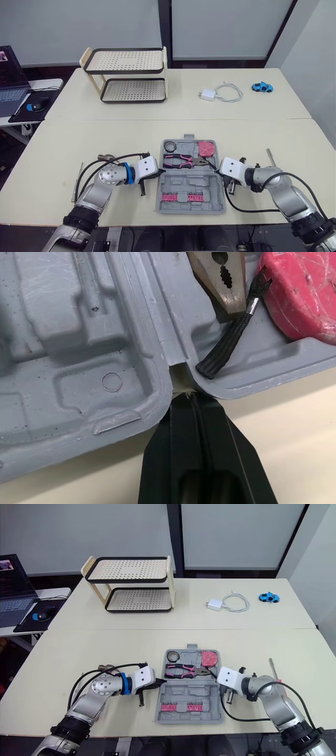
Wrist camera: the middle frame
Query: What is the true 3D distance from point [55, 457] to the pink tape measure located at [312, 286]?
Options: 12.1 cm | 8.2 cm
Result: 12.1 cm
Query: Quick one: depth of the pink tape measure located at [312, 286]?
Options: 10.0 cm | 19.6 cm
Result: 10.0 cm
Query: Please tell me the depth of point [31, 268] as seen from the camera.
Options: 7.9 cm | 3.9 cm | 32.6 cm | 16.1 cm
Result: 7.9 cm
Query: Distance, point [31, 268] to point [186, 293]?
Options: 11.6 cm | 5.5 cm
Result: 5.5 cm
Query: How long would a straight line from point [78, 298] to point [286, 264] be?
Options: 4.5 cm | 8.9 cm
Result: 8.9 cm
